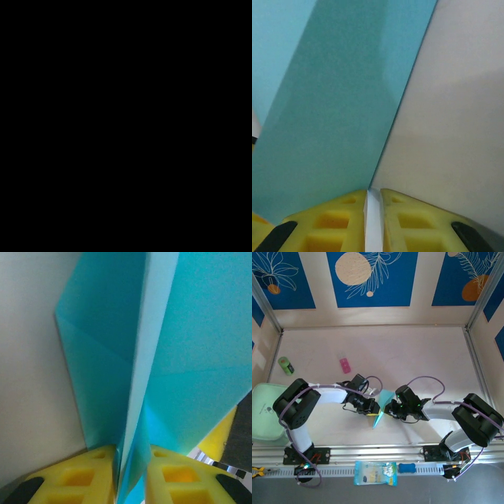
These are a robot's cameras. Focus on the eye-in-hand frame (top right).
Prompt: what sideways move puts the gripper in line with the paper at (x=336, y=105) (cm)?
Response: 1cm left

Prompt: Report the depth value at the paper at (x=336, y=105). Measure in cm.
Response: 6cm

Prompt: Seen from my wrist camera, is the paper at (x=336, y=105) above or below my line, and how far (cm)?
Response: 5cm up

